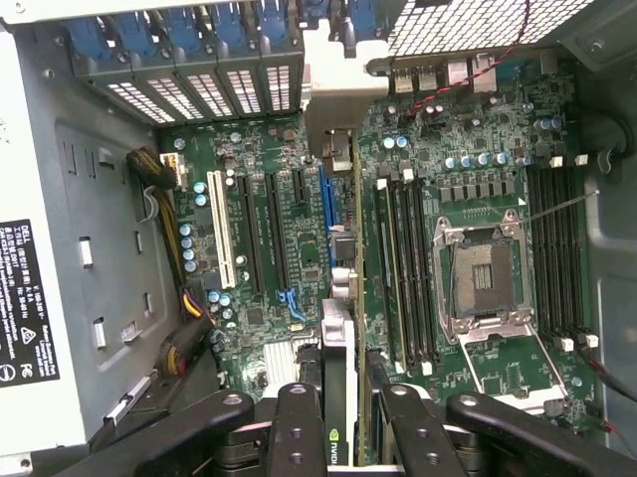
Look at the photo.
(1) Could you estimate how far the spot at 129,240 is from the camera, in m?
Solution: 0.227 m
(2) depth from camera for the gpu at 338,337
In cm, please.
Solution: 13.8 cm
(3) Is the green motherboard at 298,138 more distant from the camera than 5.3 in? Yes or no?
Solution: Yes
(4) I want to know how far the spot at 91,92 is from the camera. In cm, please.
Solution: 19.8 cm
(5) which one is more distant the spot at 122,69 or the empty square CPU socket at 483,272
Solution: The empty square CPU socket at 483,272
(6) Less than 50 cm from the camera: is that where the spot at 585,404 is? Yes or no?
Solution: Yes
